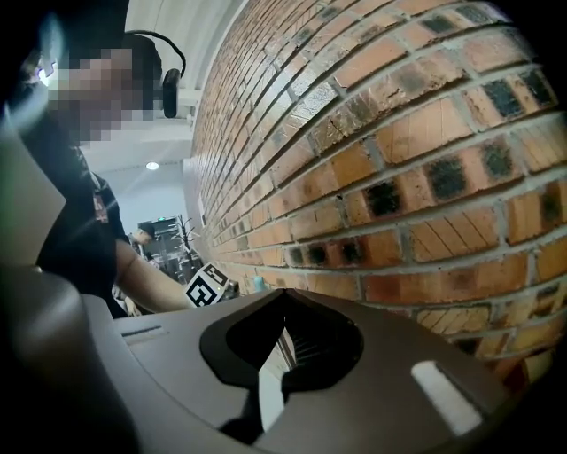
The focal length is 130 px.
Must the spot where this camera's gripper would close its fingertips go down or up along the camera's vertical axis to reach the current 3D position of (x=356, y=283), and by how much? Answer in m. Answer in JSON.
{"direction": "down", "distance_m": 0.039}

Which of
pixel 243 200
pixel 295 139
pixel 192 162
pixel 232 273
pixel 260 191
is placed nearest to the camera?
pixel 295 139

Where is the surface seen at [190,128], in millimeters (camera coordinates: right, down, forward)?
(-1225, -1252, 1297)

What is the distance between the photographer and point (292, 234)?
0.906 ft

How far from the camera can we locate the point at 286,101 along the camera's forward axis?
0.686 feet

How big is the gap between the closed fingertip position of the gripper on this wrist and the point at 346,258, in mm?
134

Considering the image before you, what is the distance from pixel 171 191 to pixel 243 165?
608.8 cm

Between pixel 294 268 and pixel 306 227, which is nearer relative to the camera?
pixel 306 227

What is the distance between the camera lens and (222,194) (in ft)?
1.91

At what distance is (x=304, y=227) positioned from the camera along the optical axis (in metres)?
0.25

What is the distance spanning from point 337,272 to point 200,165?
120.8 centimetres

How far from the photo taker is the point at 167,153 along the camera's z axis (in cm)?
133.1

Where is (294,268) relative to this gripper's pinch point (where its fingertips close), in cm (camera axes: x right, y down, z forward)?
(2.8, 4.6, 18.8)

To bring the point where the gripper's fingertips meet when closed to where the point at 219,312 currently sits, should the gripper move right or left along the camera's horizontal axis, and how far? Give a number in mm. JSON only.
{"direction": "left", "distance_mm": 28}

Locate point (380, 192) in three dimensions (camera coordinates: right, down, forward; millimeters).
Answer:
(116, -39, 141)

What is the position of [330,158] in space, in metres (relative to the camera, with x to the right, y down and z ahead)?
(0.066, -0.098, 0.181)

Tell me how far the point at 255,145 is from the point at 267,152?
60mm

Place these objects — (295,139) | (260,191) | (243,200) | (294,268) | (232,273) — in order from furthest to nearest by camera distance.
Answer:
(232,273)
(243,200)
(260,191)
(294,268)
(295,139)

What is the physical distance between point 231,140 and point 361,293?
1.870 feet

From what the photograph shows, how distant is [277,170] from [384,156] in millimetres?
200

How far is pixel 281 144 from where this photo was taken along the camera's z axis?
0.25m

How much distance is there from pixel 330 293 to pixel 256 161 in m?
0.35

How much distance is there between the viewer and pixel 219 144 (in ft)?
1.72

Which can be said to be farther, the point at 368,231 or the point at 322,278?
the point at 322,278

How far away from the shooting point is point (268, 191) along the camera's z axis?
309mm

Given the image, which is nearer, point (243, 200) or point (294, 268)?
point (294, 268)

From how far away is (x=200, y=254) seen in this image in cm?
210.0
